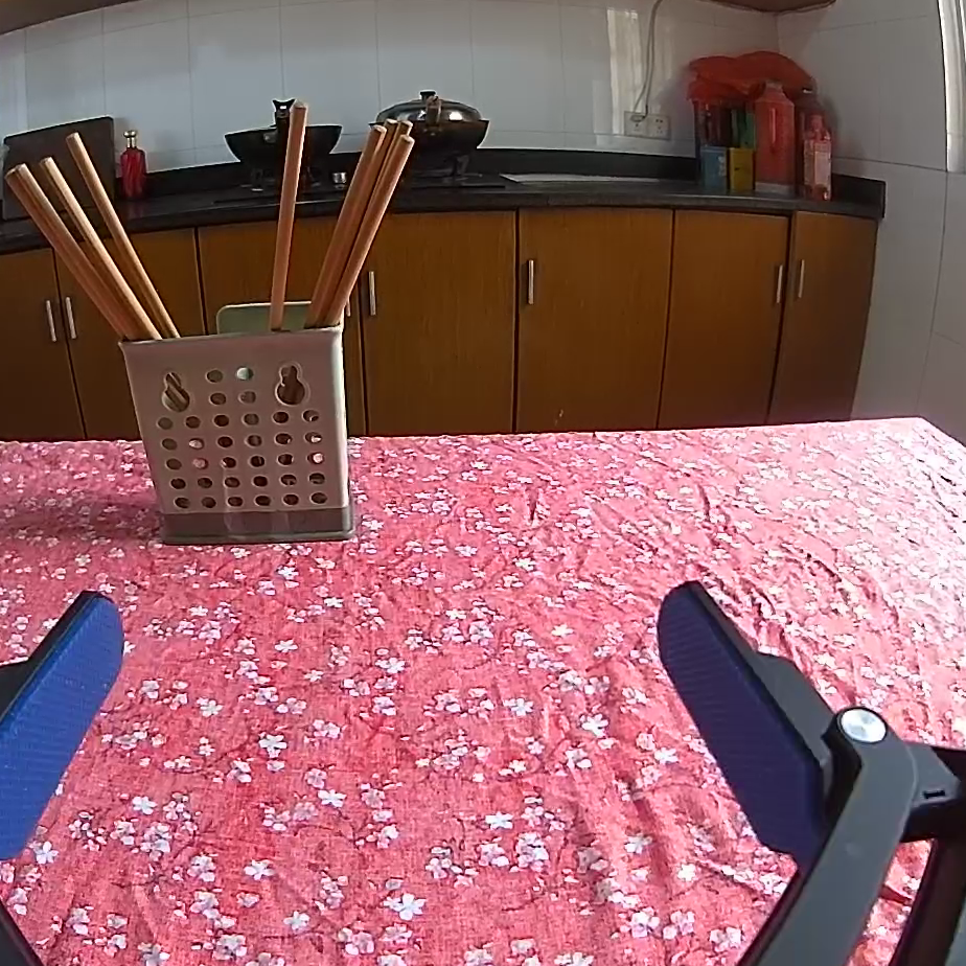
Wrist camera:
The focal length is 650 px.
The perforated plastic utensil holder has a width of 12.7 centimetres.
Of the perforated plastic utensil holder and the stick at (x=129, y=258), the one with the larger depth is the perforated plastic utensil holder.
